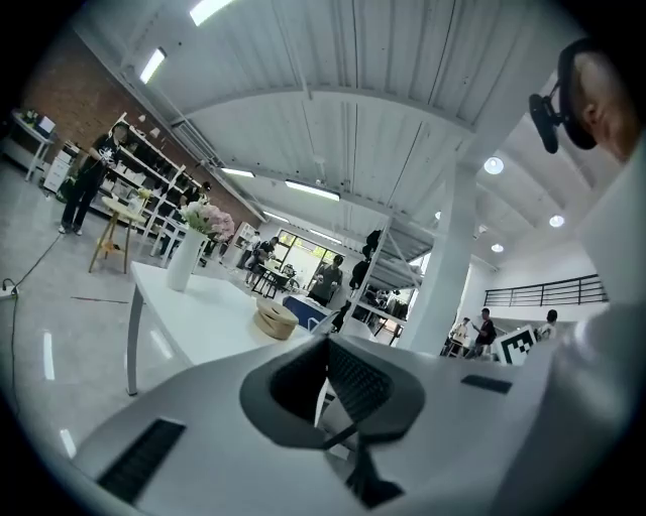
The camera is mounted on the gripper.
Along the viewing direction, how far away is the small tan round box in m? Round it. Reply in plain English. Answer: The scene depth at the small tan round box is 0.5m.
